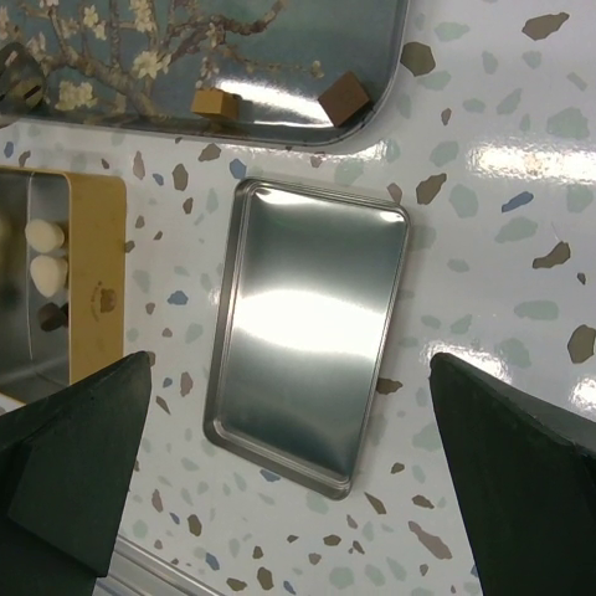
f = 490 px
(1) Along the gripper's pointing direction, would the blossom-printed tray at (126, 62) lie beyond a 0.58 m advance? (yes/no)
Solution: No.
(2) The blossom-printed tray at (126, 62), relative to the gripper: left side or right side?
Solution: It's left for the blossom-printed tray at (126, 62).
